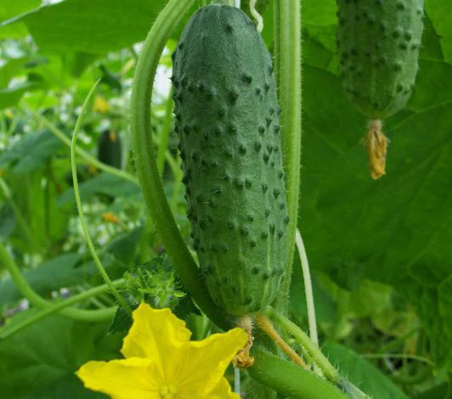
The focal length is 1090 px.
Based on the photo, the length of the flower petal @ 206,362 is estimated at 1 inch.
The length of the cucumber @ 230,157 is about 4 inches.
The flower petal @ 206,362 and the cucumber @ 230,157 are 3 inches apart.
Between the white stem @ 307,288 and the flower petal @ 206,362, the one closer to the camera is the flower petal.
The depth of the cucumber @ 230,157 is 14 inches.
